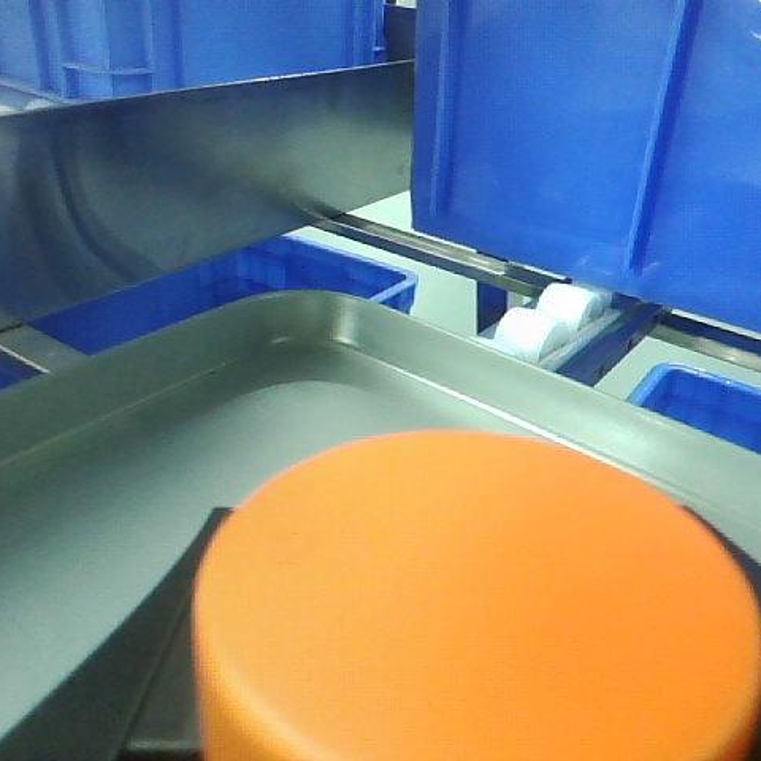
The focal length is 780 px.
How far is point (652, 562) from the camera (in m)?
0.07
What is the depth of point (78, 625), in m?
0.18
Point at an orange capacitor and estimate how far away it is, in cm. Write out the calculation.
Position in the image: (424, 595)
Edge pixels: (195, 596), (752, 596)
Size in the image = 752 − 195 = 557 px
True size ≈ 5.1 cm
Distance from the camera = focal length × true size / size in the image = 780 × 5.1 / 557 = 7.1 cm
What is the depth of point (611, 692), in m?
0.06
